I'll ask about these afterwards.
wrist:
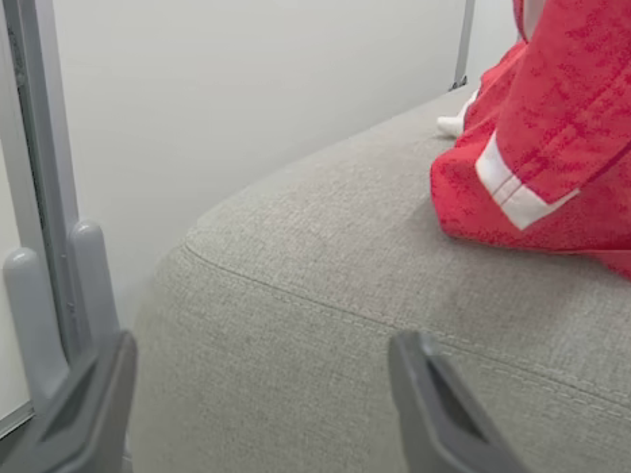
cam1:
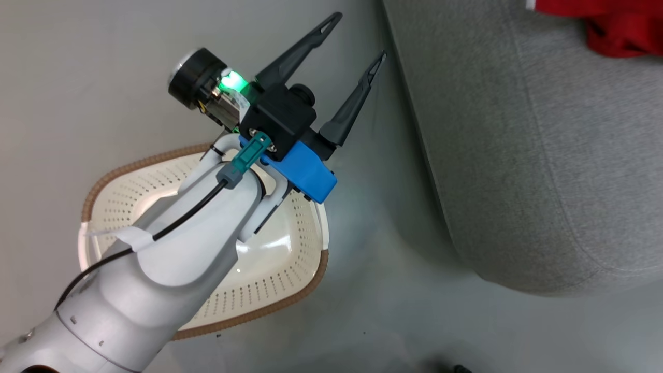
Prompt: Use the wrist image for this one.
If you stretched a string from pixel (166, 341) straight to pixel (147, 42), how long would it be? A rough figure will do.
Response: 399 mm

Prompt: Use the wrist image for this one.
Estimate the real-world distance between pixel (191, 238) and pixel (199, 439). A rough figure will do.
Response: 130 mm

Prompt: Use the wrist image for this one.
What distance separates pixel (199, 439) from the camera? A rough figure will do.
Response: 395 mm

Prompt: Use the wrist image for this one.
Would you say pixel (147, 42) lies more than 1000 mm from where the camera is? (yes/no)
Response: no

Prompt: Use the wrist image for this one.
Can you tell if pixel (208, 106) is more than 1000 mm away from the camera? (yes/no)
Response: no

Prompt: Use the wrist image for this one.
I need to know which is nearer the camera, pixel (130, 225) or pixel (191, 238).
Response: pixel (191, 238)

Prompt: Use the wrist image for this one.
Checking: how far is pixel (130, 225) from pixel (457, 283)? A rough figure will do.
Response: 486 mm

